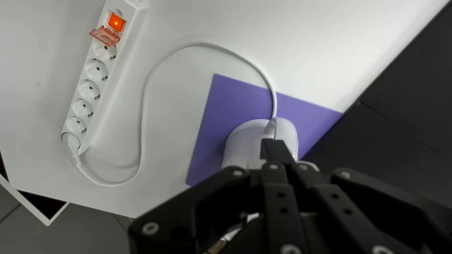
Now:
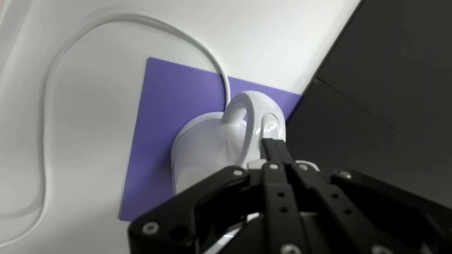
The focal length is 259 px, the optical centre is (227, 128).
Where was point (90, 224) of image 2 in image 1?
[166, 183]
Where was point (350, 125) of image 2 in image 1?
[390, 144]
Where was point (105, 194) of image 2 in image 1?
[177, 165]
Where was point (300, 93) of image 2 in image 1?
[342, 111]
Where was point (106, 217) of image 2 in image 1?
[177, 180]
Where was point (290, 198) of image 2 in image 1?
on the gripper
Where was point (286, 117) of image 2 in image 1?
[325, 131]
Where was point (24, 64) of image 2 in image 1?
[132, 73]
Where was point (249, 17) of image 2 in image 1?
[300, 45]
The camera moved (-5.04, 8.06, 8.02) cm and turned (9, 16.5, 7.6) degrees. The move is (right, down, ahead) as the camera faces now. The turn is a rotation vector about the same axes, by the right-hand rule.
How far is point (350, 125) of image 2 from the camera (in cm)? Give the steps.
Match in image 1: (390, 144)
Lens distortion: small
Corrected for the turn = (390, 144) rotated by (-9, -16.5, -7.6) degrees = (304, 166)
Disparity in x = 304 − 350 = -46 px
Pixels from centre = 304 − 227 = 77 px
Depth = (focal length × move right − pixels from centre × move ahead) / disparity = (259 × (-5.04) − 77 × 8.02) / (-46) = (-1305.36 − 617.54) / (-46) = -1922.9 / (-46) = 41.8 cm
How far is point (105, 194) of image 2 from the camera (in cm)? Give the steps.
Match in image 1: (177, 165)
Lens distortion: small
Corrected for the turn = (177, 165) rotated by (-9, -16.5, -7.6) degrees = (98, 227)
Disparity in y = 227 − 194 = 33 px
Pixels from centre = 227 − 128 = 99 px
Depth = (focal length × move down − pixels from centre × move ahead) / disparity = (259 × 8.06 − 99 × 8.02) / 33 = (2087.54 − 793.98) / 33 = 1293.56 / 33 = 39.2 cm
